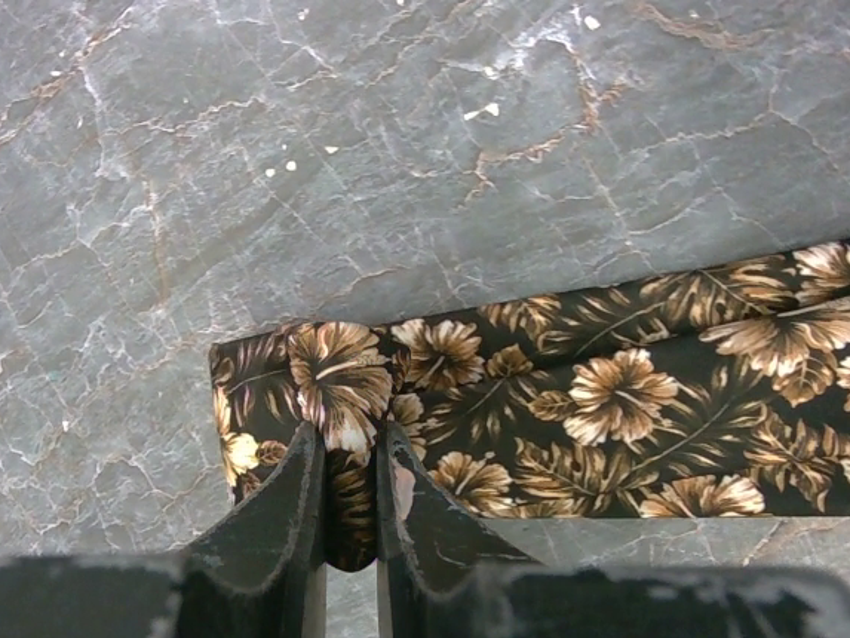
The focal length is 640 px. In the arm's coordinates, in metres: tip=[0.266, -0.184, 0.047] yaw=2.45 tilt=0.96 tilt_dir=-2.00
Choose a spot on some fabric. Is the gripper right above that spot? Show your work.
Fabric: at (755, 386)
Spot straight below the gripper: (398, 426)
Error right in the image ≈ 0.087 m
Error up in the image ≈ 0.011 m
Image right, in the arm's axes = (cos(yaw), sin(yaw)) = (cos(2.45), sin(2.45)) = (-0.770, 0.638)
Image up, in the arm's axes = (-sin(yaw), cos(yaw)) = (-0.638, -0.770)
Move = error right · image right + error up · image up = 0.087 · (-0.770, 0.638) + 0.011 · (-0.638, -0.770) = (-0.074, 0.047) m
Target = tip + move = (0.266, -0.184) + (-0.074, 0.047) = (0.192, -0.137) m
Length of the move = √((-0.074)² + 0.047²) = 0.088 m
Lined up (within 0.02 m)? 0.088 ≥ 0.02, so no
